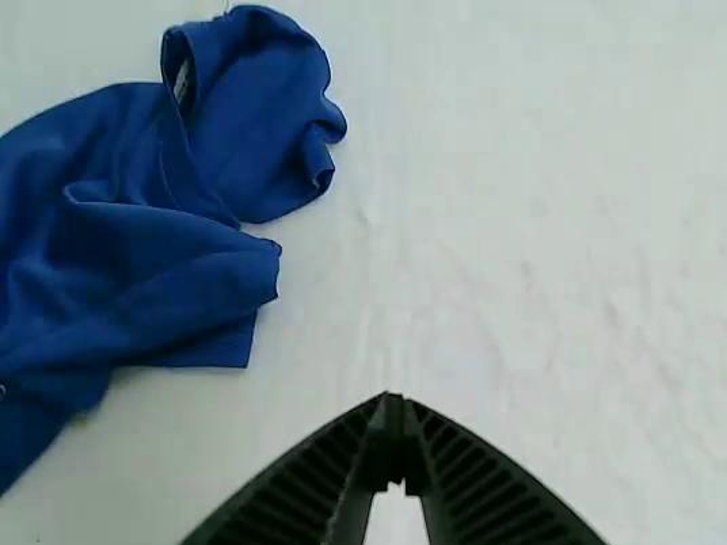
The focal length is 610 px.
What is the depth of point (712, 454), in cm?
26.4
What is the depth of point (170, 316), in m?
0.278
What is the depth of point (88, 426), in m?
0.305
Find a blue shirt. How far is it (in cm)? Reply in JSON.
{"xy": [137, 244], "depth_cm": 27.7}
